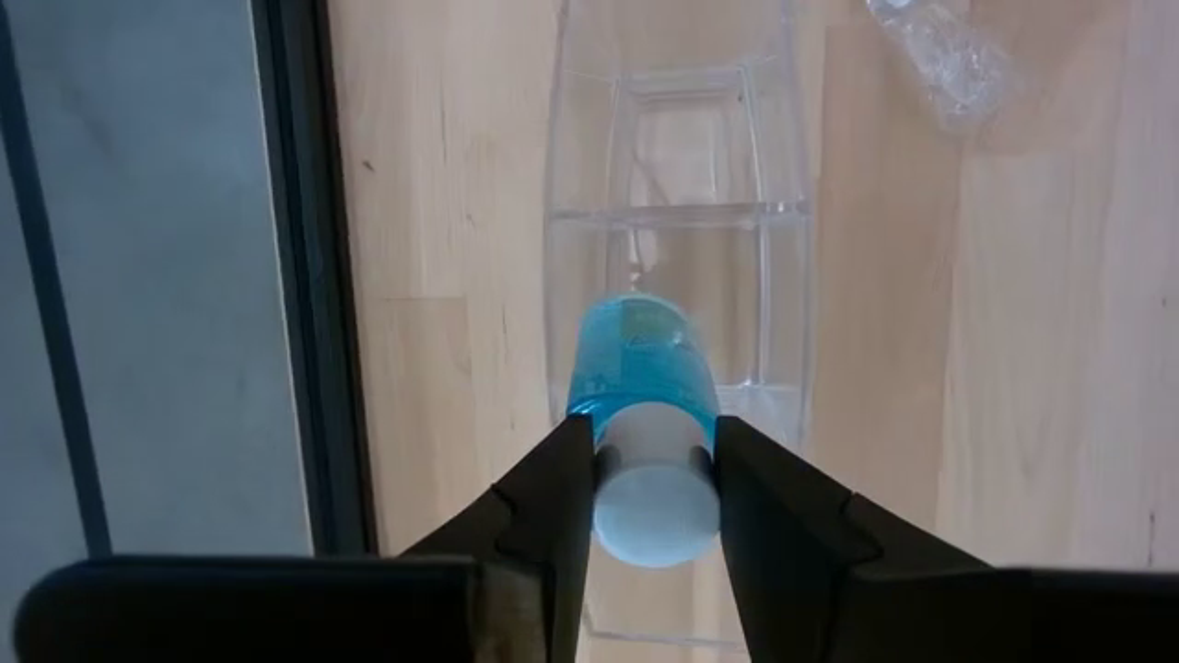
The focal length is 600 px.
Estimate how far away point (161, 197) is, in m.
1.241
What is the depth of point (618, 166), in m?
0.230
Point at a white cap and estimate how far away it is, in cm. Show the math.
Location: (656, 505)
Edges: (656, 404), (656, 566)
Apparent span = 566 - 404 = 162 px
Actual span ≈ 2.8 cm
Distance = focal length × actual span / apparent span = 600 × 2.8 / 162 = 10.4 cm
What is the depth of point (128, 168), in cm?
124.5
